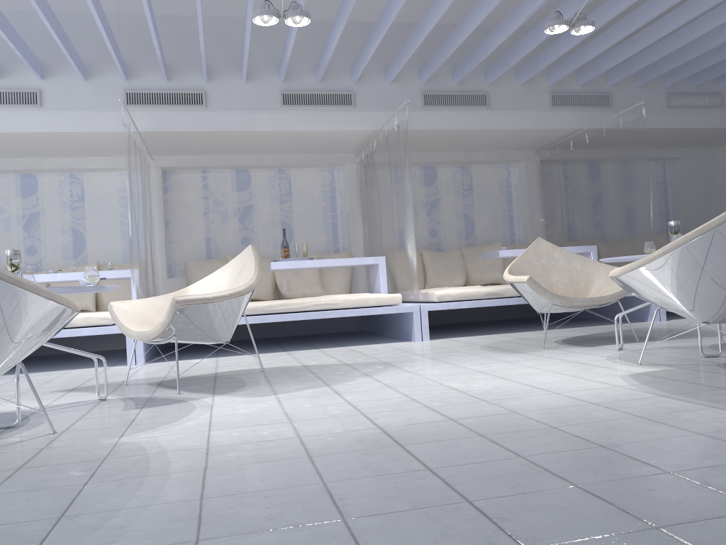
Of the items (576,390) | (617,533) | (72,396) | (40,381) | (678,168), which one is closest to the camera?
(617,533)

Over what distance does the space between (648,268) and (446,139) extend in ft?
14.2

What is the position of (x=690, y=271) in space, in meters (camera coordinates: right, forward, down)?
(1.34, 2.57, 0.00)

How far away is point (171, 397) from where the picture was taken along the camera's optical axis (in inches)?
116

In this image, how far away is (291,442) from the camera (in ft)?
6.21

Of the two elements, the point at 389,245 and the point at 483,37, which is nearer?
the point at 389,245

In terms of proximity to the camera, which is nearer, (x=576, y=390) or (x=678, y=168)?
(x=576, y=390)

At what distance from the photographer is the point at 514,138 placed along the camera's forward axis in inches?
271

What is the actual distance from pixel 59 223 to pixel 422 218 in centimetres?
400

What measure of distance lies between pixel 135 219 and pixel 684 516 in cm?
464

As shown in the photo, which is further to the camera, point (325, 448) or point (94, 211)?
point (94, 211)

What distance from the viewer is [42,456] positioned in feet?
6.28

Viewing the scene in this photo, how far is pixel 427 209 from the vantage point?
7.49 metres

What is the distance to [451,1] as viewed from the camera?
4.48m

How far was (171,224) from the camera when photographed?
685 cm

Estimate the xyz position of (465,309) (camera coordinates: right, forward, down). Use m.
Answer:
(1.19, 7.33, 0.43)

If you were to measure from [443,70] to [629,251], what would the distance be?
100.0 inches

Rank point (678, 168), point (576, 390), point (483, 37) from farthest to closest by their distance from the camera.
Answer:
point (678, 168) > point (483, 37) > point (576, 390)

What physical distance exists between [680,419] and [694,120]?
241 inches

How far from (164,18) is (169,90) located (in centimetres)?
67

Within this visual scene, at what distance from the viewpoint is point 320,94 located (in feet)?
19.8

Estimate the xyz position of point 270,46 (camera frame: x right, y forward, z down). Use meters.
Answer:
(-0.88, 5.96, -2.14)

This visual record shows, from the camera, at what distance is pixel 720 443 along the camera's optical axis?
5.21ft
